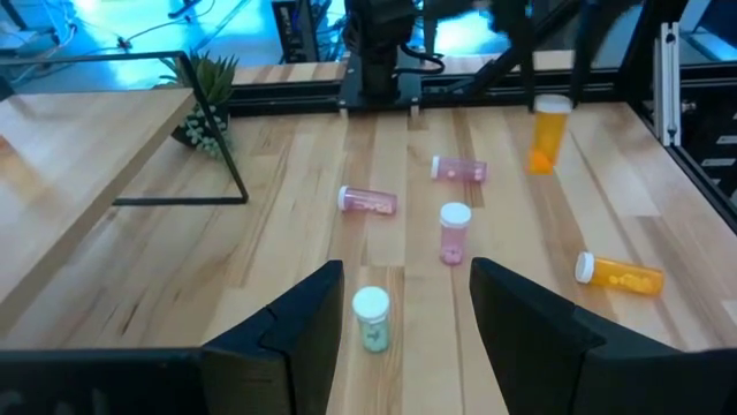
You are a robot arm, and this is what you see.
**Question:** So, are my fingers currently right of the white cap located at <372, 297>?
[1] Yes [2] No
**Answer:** 1

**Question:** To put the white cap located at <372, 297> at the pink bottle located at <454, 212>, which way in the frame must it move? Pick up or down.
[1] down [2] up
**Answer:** 2

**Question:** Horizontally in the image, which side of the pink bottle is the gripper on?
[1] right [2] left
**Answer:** 2

